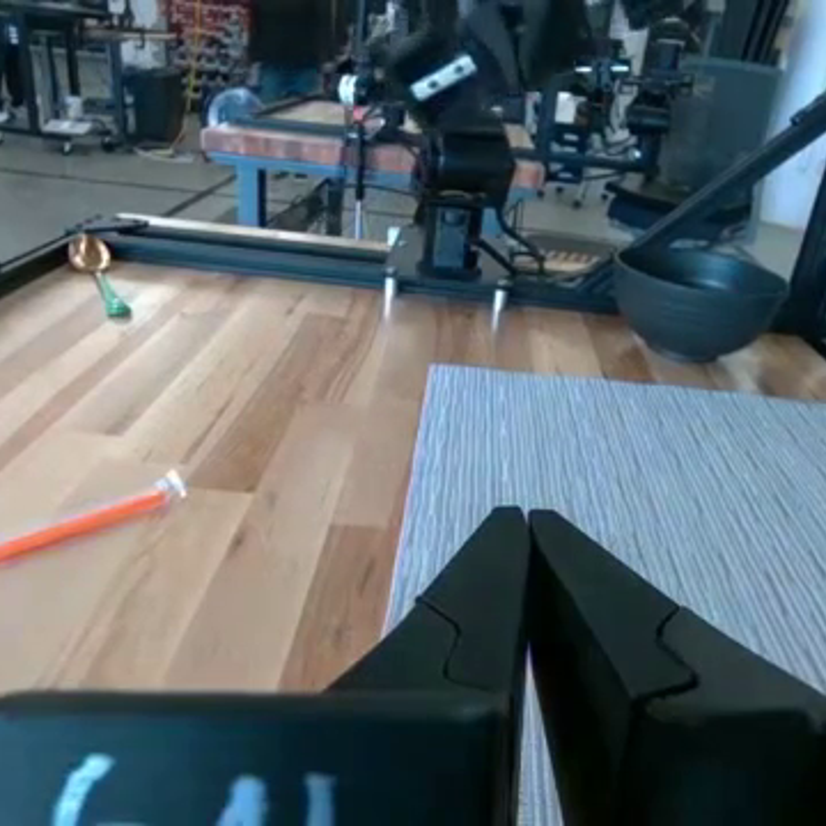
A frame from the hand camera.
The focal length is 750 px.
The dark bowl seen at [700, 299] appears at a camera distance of 0.61 meters.
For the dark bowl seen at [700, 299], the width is 0.13 meters.
